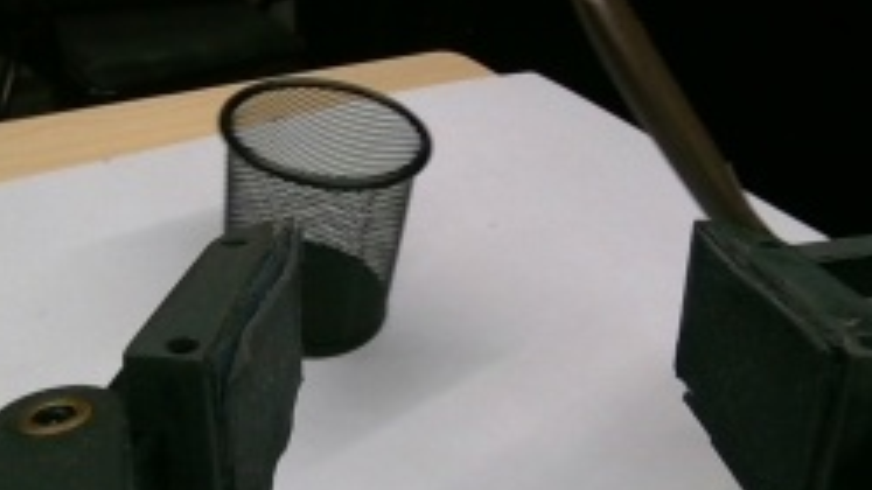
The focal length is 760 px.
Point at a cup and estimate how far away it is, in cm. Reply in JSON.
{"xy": [327, 145], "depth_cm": 36.3}
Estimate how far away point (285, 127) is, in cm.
35.3
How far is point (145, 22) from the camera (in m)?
1.110
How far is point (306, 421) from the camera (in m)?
0.323
